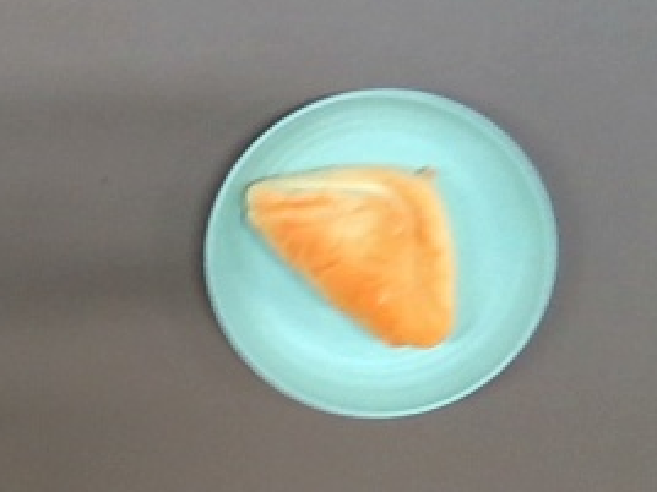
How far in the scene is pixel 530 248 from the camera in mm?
567

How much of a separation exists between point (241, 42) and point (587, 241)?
23.5 centimetres

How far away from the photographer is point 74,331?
0.591m

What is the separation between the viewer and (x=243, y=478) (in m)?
0.623

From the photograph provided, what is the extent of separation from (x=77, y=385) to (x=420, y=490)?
23.2cm

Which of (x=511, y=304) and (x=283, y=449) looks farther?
(x=283, y=449)

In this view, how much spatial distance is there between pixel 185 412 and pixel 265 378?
5.8 centimetres

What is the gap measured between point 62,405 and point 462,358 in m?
0.256

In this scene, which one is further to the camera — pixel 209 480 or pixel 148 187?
pixel 209 480

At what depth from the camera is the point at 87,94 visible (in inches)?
21.58

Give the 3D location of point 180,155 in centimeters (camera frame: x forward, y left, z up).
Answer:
(56.0, 9.0, 5.5)

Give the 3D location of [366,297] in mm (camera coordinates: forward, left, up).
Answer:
(547, -20, -29)

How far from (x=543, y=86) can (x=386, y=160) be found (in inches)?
3.83

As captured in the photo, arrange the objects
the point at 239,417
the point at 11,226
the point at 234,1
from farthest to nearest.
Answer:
the point at 239,417
the point at 11,226
the point at 234,1

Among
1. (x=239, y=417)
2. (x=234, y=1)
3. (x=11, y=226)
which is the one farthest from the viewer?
(x=239, y=417)

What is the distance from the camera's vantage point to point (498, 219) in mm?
565

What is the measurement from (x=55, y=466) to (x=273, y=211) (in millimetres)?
238

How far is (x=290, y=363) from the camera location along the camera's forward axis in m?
0.587

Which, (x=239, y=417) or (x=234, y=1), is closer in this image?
(x=234, y=1)

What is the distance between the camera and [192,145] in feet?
1.833

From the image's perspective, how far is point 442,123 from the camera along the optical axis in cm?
55.2

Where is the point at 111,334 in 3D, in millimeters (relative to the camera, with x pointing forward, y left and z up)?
(592, 139, -56)

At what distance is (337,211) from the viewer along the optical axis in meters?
0.535
